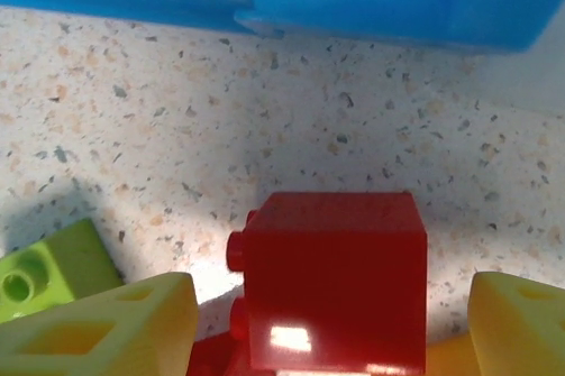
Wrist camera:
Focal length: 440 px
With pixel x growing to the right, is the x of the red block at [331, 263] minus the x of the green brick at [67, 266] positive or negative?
Positive.

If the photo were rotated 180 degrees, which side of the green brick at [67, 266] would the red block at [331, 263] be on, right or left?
Left.

